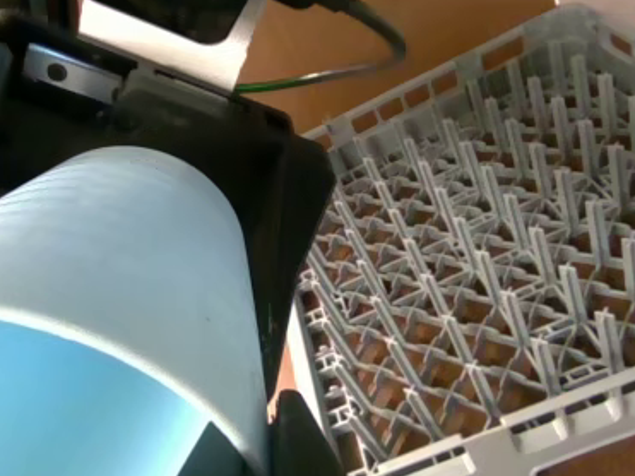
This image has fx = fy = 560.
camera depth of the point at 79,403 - 12.0 cm
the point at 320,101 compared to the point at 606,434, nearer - the point at 606,434
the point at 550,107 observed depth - 70.4 cm
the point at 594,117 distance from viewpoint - 66.0 cm
